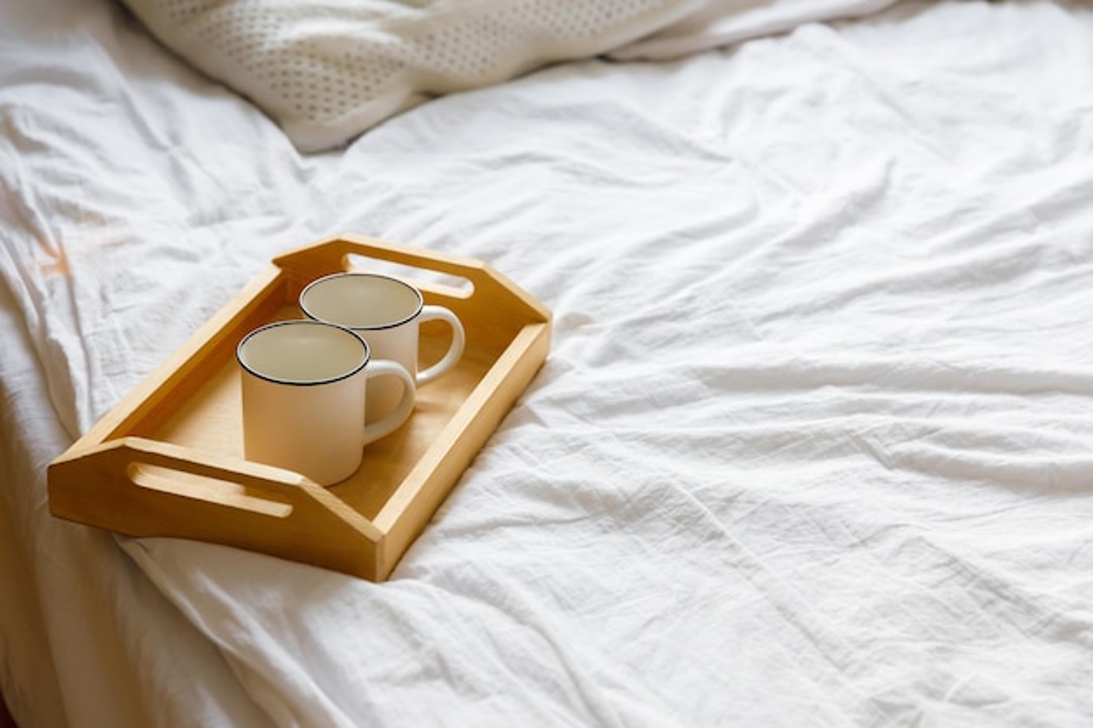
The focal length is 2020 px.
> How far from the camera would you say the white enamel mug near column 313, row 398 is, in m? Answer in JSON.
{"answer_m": 1.26}
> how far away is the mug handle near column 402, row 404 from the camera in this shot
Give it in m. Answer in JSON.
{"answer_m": 1.36}
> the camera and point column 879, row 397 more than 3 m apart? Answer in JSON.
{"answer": false}
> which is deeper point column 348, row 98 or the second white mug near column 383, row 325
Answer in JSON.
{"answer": "point column 348, row 98"}
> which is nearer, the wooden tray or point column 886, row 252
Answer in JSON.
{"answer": "wooden tray"}
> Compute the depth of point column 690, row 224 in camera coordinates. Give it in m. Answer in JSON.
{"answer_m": 1.66}
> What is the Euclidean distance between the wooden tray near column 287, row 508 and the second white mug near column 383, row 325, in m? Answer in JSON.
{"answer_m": 0.18}
